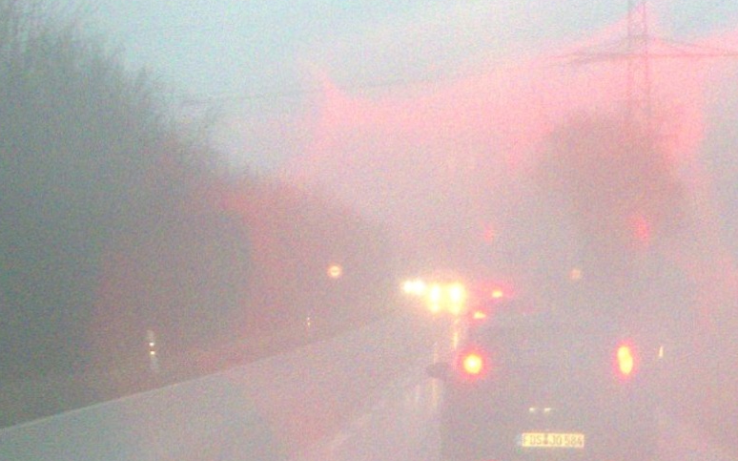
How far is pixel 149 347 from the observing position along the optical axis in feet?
198

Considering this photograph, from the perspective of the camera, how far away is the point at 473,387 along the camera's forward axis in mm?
23804

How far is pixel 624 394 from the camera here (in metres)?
23.6

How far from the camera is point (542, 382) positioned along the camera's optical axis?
23.7 meters

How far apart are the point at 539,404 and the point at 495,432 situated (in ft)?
1.25

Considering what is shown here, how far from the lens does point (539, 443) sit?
2361cm

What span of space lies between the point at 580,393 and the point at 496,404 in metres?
0.62

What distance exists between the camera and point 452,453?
929 inches

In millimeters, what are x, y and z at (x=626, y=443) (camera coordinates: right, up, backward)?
(1862, -1524, -23543)

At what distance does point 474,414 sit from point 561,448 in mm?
675

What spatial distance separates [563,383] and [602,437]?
484 mm

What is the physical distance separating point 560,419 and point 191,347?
121 ft

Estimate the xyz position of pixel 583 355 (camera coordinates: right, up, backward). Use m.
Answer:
(1.55, -0.90, -23.72)

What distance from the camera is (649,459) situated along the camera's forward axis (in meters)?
23.7

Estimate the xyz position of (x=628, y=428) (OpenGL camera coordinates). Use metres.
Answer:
(1.89, -1.42, -23.65)

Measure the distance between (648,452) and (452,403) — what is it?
4.83 ft

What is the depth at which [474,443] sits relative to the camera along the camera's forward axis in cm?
2352

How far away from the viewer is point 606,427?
23.6 metres
